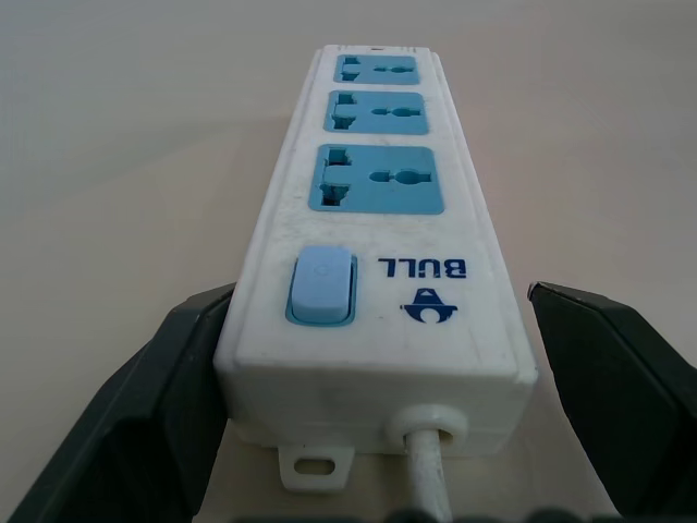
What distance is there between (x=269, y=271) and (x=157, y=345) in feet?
0.08

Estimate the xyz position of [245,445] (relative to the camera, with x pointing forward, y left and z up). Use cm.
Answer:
(10.2, 2.5, -4.3)

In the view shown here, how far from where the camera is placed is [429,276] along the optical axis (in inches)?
3.32

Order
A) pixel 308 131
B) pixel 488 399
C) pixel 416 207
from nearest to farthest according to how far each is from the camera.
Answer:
1. pixel 488 399
2. pixel 416 207
3. pixel 308 131

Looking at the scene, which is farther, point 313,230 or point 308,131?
point 308,131

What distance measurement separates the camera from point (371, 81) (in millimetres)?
161

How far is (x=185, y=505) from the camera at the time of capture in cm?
6.7

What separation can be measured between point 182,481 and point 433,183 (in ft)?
0.28

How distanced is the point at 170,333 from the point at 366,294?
0.115 feet

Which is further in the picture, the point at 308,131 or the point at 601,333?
the point at 308,131

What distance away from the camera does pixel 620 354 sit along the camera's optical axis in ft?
0.23

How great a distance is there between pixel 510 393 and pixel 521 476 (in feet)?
0.12

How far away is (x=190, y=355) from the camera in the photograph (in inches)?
2.68

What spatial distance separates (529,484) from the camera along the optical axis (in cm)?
9.4

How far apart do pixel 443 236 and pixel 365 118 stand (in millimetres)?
62

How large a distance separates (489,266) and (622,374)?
0.03 metres

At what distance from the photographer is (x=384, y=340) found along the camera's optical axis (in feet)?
0.24

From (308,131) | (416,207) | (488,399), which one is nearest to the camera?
(488,399)

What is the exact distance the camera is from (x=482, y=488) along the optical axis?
9.4cm

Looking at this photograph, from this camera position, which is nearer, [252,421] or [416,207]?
[252,421]

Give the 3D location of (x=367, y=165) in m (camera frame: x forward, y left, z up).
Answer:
(0.115, -0.005, 0.026)

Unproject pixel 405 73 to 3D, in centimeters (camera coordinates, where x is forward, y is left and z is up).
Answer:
(16.8, -2.2, 7.5)

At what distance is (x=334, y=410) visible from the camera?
0.250 ft
